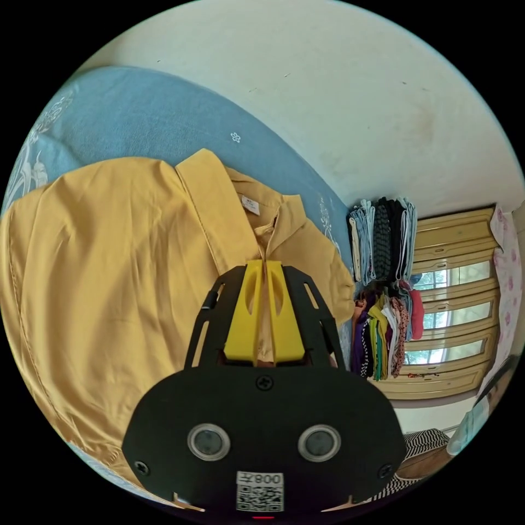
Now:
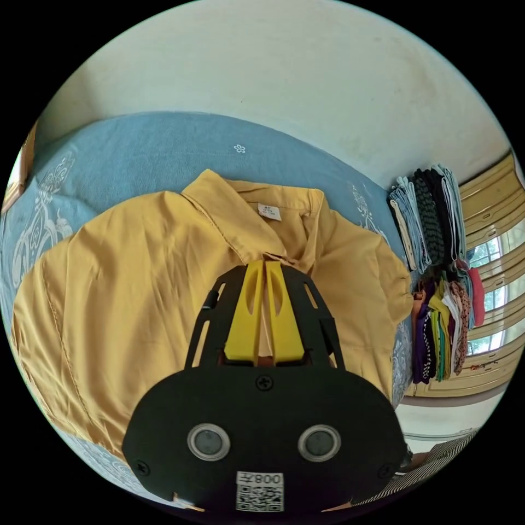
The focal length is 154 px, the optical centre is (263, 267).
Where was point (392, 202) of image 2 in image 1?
[351, 219]
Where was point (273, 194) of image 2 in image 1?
[256, 190]
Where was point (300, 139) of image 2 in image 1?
[288, 144]
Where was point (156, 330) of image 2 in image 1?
[128, 308]
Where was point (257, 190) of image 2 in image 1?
[244, 182]
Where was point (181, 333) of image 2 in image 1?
[154, 313]
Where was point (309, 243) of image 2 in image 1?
[278, 242]
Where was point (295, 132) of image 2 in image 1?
[286, 135]
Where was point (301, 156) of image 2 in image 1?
[285, 160]
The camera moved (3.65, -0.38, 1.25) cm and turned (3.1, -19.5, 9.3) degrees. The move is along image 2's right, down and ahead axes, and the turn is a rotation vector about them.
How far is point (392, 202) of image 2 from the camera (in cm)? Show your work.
In image 1: (351, 219)
Lens distortion: too large to triangulate
Estimated depth ≈ 56.0 cm
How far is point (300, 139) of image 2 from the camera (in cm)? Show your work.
In image 1: (288, 144)
Lens distortion: too large to triangulate
Estimated depth ≈ 36.2 cm
